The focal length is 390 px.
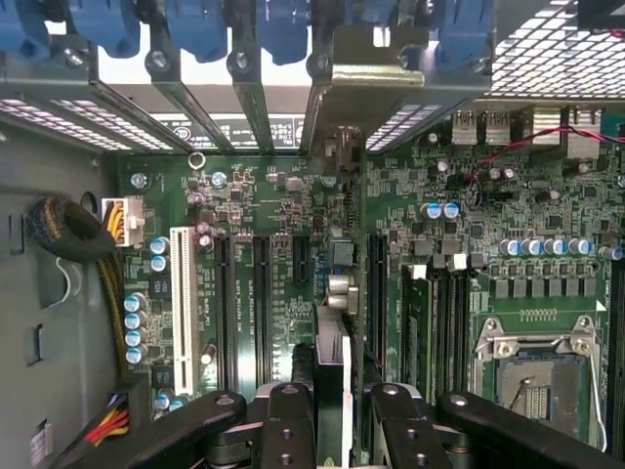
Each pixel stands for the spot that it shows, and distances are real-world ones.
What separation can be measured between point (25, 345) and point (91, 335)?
1.72 inches

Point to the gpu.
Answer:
(332, 352)

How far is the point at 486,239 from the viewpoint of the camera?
0.214 meters

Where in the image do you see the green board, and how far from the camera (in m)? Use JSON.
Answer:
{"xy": [255, 195], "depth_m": 0.205}

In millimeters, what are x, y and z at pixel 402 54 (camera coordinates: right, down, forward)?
(23, -47, 97)

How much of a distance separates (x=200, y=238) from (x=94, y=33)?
0.125 m

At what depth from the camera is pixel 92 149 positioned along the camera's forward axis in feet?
0.582

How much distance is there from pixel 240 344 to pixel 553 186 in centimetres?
19.5

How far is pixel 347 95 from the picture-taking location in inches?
4.27

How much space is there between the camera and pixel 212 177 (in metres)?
0.203

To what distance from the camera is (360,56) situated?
0.321 ft

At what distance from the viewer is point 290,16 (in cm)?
8.4

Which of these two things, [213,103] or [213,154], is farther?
[213,154]

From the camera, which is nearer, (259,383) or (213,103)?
(213,103)

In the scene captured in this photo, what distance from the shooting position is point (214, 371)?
0.207 metres

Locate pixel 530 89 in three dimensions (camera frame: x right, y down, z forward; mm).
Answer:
(93, -64, 162)

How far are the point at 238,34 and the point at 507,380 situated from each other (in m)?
0.222

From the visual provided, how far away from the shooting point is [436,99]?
0.356 ft
